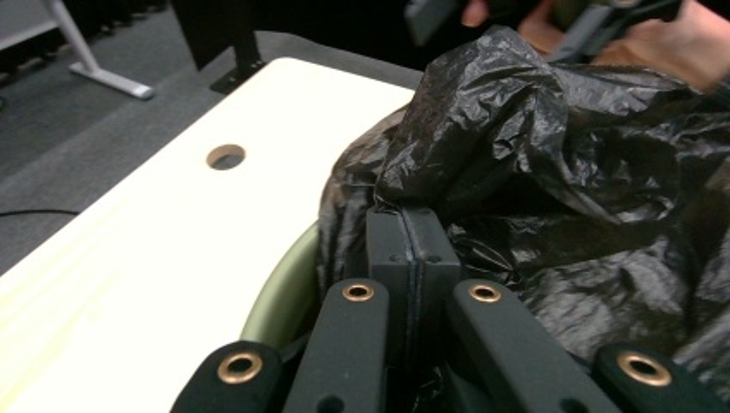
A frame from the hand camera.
camera-to-spot at column 229, row 62 minus camera-to-bag at column 517, row 172? Measure in inches. Round it. Spell it out.
seventy-one inches

Could you estimate how far the spot at column 92, row 365 is from the camera? Measure in inches. Round it. Spell it out.
twelve inches

is the spot at column 88, row 286 more distant from the lens than the spot at column 441, row 317
yes

